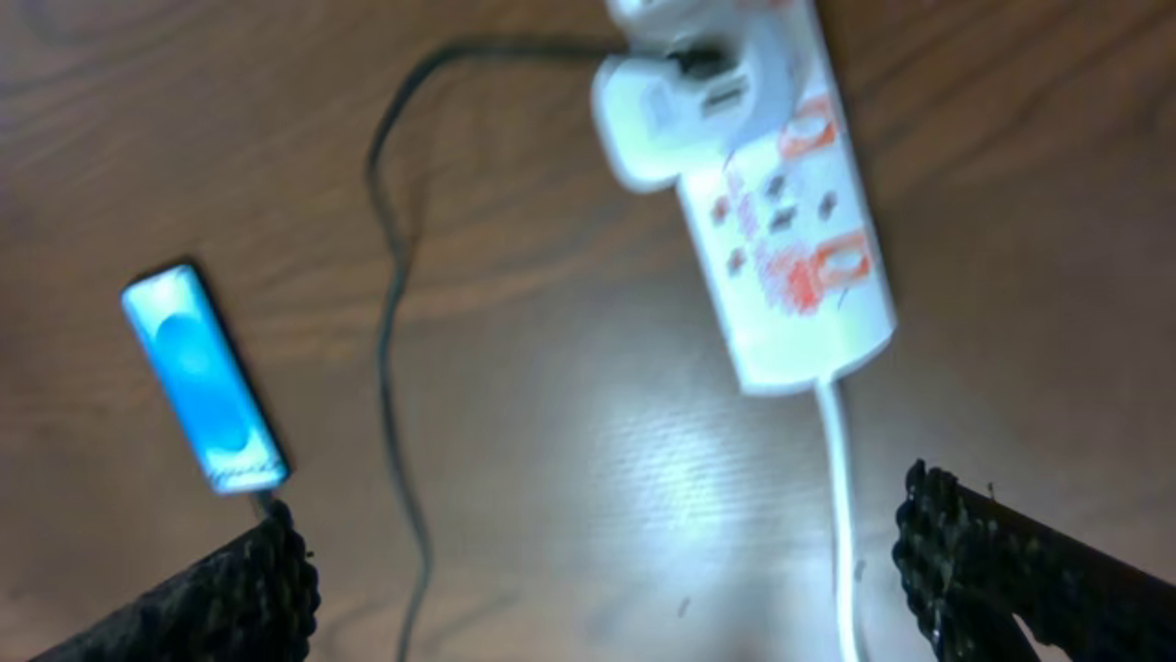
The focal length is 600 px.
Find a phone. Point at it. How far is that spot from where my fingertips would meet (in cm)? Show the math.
Where the fingertips would meet: at (581, 547), depth ≈ 9.5 cm
Phone: at (169, 309), depth ≈ 39.0 cm
Forward = object depth - fingertip depth = 39.0 - 9.5 = 29.5 cm
Right of the fingertips ≈ -27.2 cm
Down from the fingertips ≈ -4.7 cm
Total distance = sqrt(forward^2 + right^2 + down^2) = sqrt(29.5^2 + (-27.2)^2 + (-4.7)^2) = 40.4 cm
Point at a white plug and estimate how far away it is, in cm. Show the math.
Location: (675, 118)
Edges: (603, 140), (788, 50)
Span in the image = sqrt((788 - 603)^2 + (140 - 50)^2) = 206 px
Physical span ≈ 6.9 cm
Distance = focal length * physical span / span in the image = 600 * 6.9 / 206 = 20.1 cm
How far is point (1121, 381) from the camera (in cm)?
23.9
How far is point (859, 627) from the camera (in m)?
0.308
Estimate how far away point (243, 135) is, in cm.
33.9
